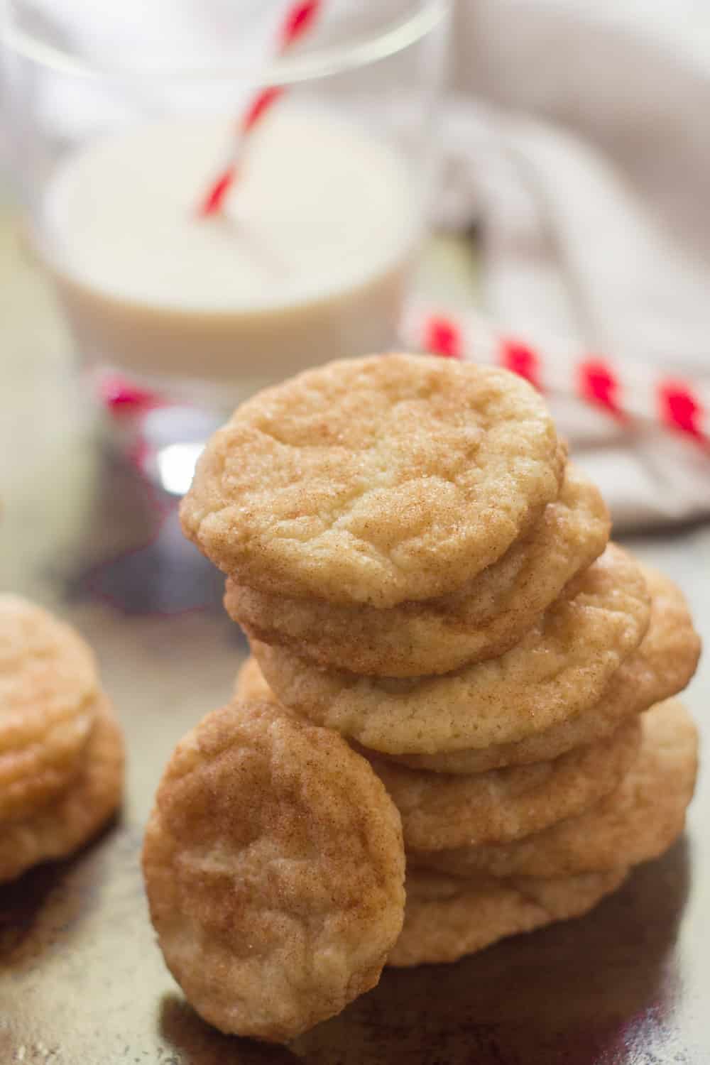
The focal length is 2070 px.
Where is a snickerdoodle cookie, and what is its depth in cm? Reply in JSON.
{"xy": [492, 685], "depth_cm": 33.0}
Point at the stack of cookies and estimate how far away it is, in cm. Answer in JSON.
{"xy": [452, 632], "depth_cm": 32.3}
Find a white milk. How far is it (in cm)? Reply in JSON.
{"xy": [241, 259], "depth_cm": 48.1}
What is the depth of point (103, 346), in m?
0.50
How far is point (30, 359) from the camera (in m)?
0.54
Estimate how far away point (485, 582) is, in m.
0.33
